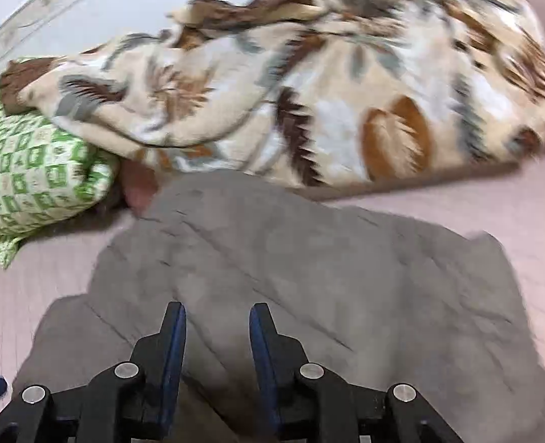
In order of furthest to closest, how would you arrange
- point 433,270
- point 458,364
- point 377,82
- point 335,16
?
point 335,16
point 377,82
point 433,270
point 458,364

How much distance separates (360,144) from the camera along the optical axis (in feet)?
1.363

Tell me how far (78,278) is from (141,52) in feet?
1.376

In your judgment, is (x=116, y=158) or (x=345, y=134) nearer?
(x=345, y=134)

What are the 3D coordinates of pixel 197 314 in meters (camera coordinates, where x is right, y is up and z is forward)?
(-0.050, -0.064, 0.201)

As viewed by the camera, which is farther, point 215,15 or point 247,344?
point 215,15

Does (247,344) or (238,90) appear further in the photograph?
(238,90)

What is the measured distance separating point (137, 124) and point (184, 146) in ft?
0.255

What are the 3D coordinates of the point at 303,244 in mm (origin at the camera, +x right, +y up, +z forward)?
(24, -17, 232)

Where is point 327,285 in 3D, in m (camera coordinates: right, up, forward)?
(0.037, -0.043, 0.204)

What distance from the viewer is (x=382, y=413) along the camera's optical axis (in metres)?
0.068

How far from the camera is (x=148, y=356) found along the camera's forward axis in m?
0.082

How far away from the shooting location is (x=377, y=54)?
404mm

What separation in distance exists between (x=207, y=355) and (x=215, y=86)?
40.2cm

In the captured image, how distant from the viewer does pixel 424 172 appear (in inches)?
16.32

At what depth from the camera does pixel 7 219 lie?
0.438 m

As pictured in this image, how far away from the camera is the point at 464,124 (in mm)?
361

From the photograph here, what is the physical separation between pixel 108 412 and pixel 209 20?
0.593 meters

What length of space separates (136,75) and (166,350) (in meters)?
0.487

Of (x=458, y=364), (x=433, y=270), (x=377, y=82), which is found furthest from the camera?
(x=377, y=82)

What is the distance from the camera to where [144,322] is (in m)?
0.209

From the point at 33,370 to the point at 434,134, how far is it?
55.4 cm

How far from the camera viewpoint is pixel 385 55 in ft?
1.311
